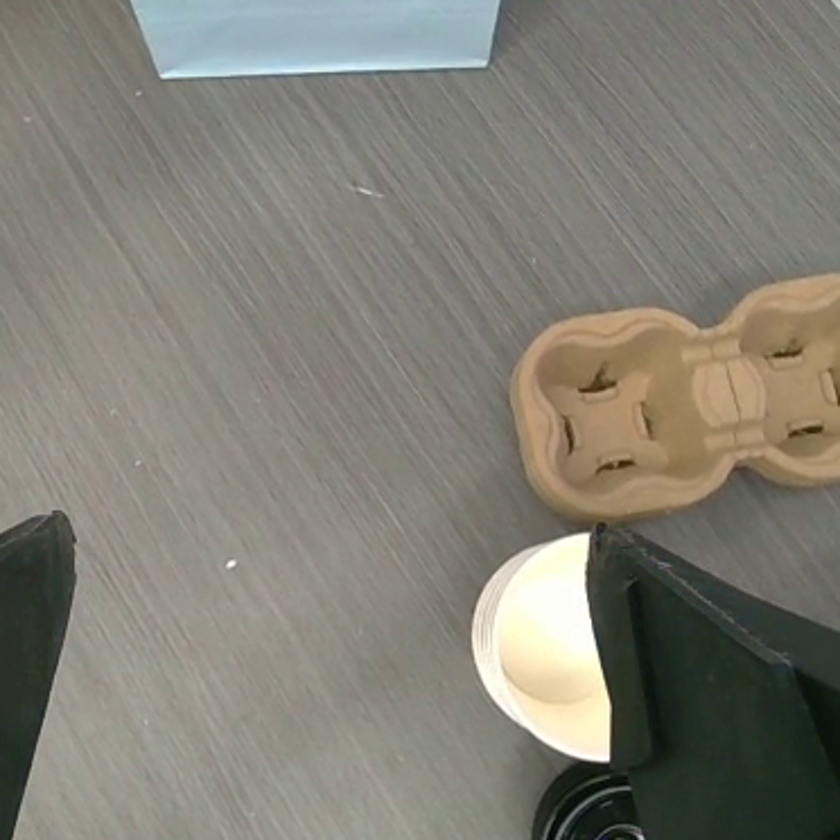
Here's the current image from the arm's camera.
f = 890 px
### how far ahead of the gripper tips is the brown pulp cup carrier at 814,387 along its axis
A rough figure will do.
26 cm

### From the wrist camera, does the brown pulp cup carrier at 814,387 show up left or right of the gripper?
Right

